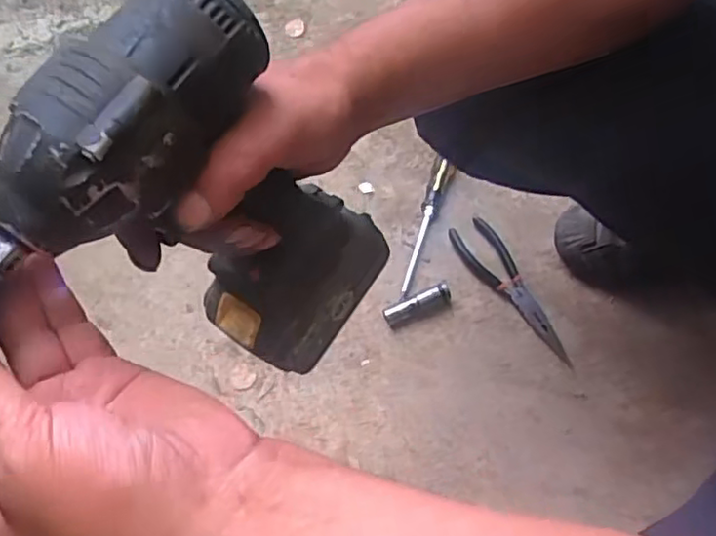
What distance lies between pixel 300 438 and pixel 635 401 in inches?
14.05

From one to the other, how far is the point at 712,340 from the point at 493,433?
273 millimetres

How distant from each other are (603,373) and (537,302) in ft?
0.337

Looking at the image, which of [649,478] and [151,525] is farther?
[649,478]

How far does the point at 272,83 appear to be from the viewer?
0.988 ft

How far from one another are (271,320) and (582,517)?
43.9cm

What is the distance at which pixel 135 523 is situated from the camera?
21.0 centimetres

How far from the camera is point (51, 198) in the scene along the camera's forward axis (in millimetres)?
232

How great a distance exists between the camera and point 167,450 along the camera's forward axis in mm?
223

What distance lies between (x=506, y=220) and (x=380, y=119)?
0.437 metres

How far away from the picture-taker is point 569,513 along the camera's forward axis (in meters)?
0.650

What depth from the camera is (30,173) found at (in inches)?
9.06

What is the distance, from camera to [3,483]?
0.666ft

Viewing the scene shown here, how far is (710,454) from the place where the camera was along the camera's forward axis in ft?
2.180

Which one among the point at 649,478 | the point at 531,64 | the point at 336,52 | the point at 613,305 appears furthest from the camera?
the point at 613,305

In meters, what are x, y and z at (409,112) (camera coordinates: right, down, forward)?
(0.030, -0.091, 0.379)

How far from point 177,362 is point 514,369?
0.369 m

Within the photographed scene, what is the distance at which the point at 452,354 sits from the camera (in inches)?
28.09

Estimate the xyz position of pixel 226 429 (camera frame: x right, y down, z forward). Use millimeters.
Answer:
(-50, 62, 248)

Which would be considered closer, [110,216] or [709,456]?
[110,216]

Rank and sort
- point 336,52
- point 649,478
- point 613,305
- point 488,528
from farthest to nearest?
point 613,305, point 649,478, point 336,52, point 488,528

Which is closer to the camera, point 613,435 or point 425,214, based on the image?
point 613,435

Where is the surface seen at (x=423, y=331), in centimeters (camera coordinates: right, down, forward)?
(7.4, 7.1, 72.4)
